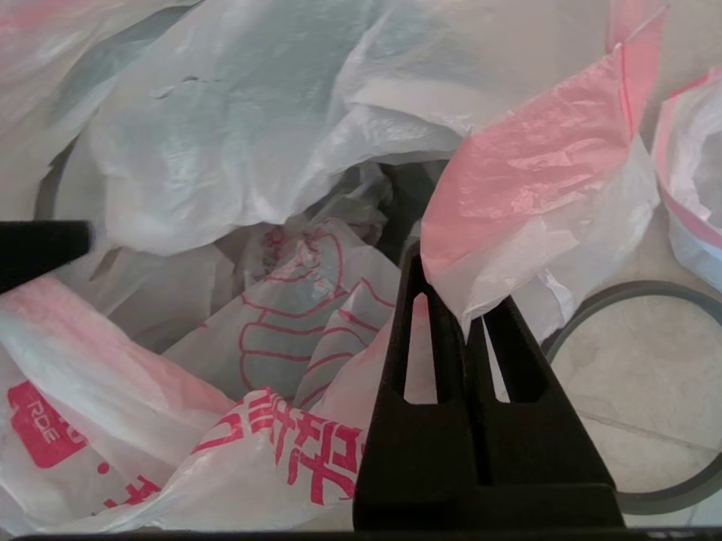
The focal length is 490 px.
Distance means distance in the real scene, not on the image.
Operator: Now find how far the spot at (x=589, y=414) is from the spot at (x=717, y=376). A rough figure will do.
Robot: About 144 mm.
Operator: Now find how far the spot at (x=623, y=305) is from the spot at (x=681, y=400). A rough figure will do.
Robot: About 128 mm.
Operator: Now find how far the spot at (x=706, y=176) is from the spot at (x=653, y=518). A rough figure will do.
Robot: About 385 mm.
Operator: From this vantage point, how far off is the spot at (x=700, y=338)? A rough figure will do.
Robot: Depth: 479 mm.
